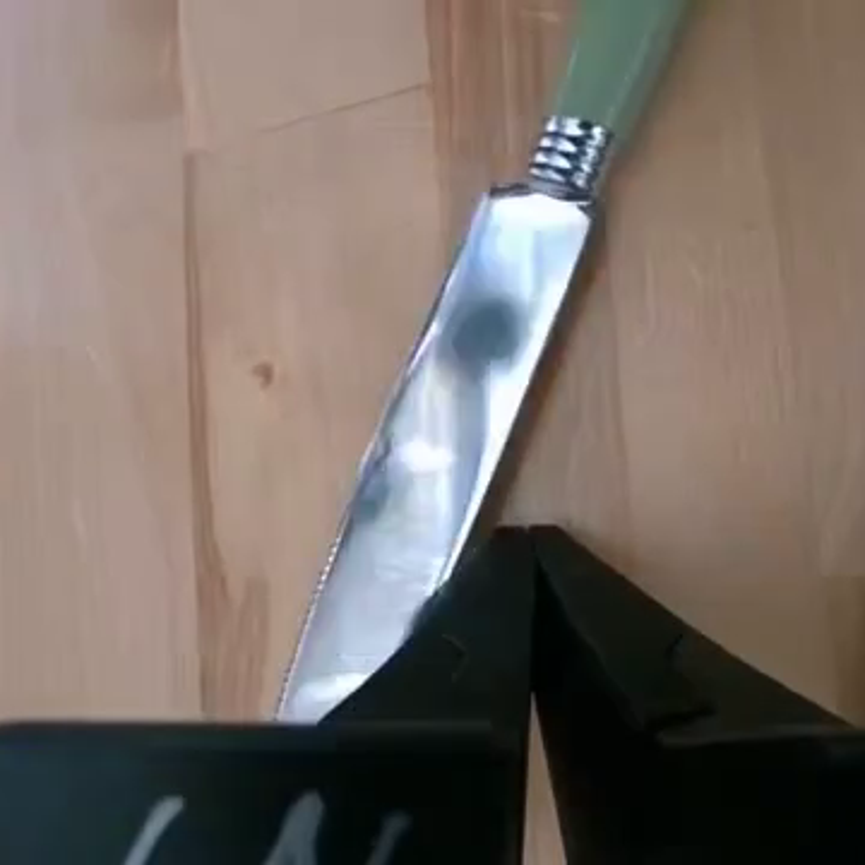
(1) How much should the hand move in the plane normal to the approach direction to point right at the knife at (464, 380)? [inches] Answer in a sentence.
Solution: It's 0.4 inches left and 1.0 inches up in the gripper's frame.
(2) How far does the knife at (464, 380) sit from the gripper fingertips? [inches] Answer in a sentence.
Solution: The separation between the fingertips and the knife at (464, 380) measures 1.1 inches.
